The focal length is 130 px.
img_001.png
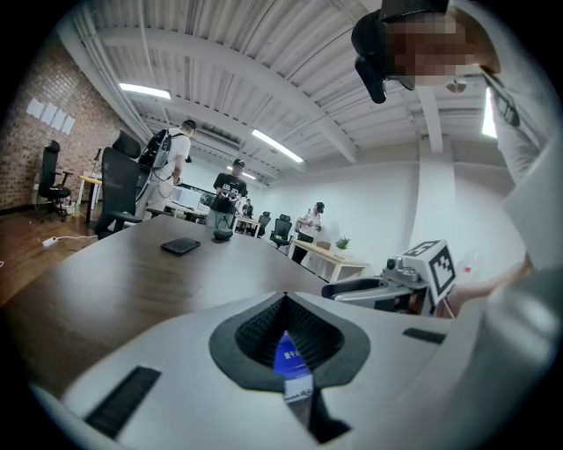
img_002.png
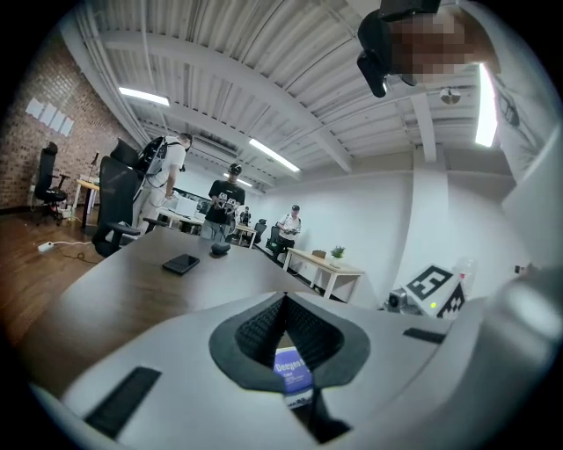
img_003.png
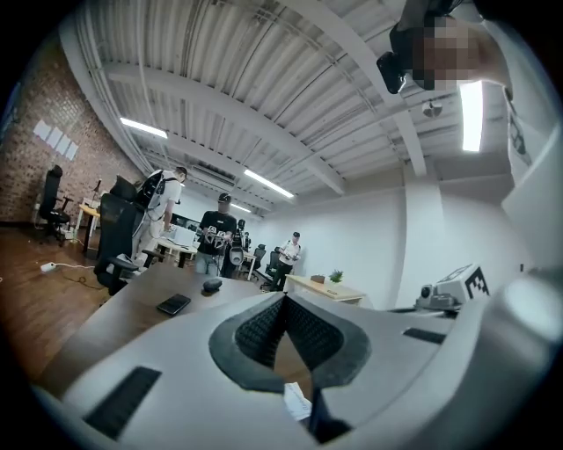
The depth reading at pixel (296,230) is 3.7m.
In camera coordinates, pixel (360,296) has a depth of 1.7m.
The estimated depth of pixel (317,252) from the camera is 3.0m.
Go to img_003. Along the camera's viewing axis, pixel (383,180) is 2.1m out.
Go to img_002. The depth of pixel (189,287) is 0.3m.
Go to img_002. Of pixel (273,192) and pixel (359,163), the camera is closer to pixel (359,163).
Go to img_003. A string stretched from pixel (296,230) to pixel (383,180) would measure 2.4m.
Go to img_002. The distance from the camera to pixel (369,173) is 2.3m.
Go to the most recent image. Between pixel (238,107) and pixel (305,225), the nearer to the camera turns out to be pixel (238,107).
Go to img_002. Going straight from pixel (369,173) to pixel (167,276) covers 3.1m.
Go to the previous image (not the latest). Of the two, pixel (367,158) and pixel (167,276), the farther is pixel (367,158).
